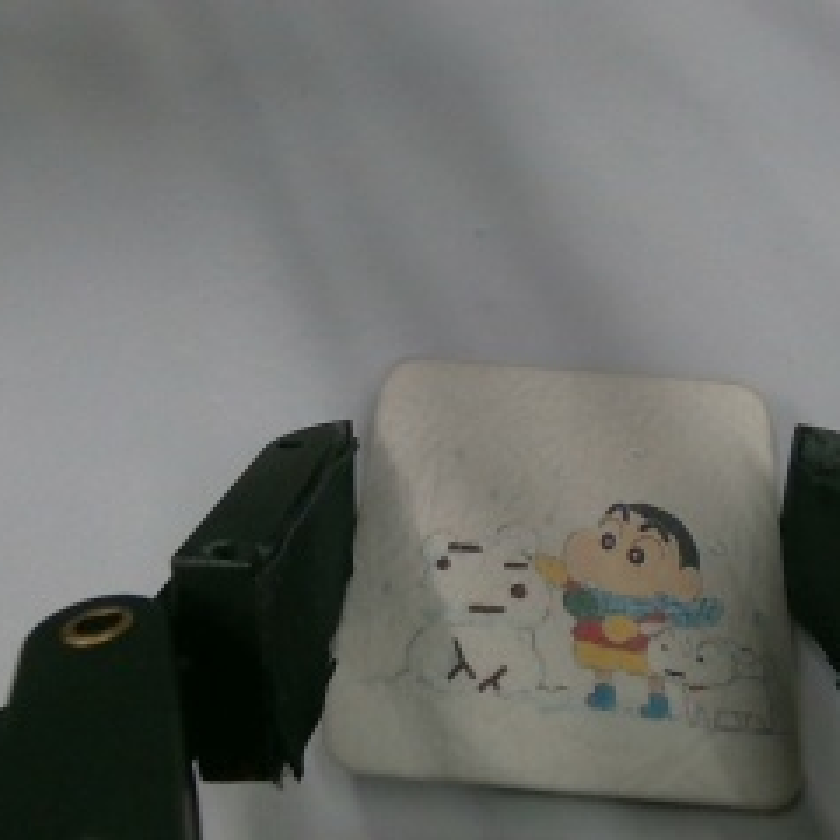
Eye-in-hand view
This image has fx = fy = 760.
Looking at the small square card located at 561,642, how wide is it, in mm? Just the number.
47

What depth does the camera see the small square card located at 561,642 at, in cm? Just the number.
8.0

